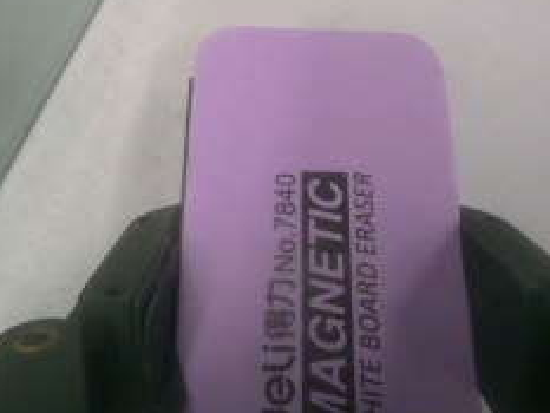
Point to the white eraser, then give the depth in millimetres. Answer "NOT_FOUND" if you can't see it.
NOT_FOUND
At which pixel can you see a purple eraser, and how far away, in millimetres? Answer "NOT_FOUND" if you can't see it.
column 319, row 272, 78 mm
